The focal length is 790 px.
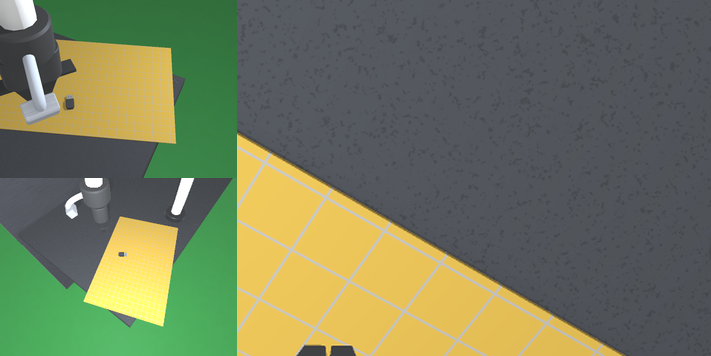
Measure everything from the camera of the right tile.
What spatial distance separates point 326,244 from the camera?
0.198 meters

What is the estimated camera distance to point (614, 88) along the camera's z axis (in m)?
0.192

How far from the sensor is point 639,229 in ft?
0.681

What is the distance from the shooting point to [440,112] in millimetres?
189

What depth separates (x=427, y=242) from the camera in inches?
7.94

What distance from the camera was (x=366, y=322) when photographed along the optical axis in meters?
0.208

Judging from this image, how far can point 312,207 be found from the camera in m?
0.193

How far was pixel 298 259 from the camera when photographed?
0.198m

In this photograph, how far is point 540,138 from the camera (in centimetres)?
19.5
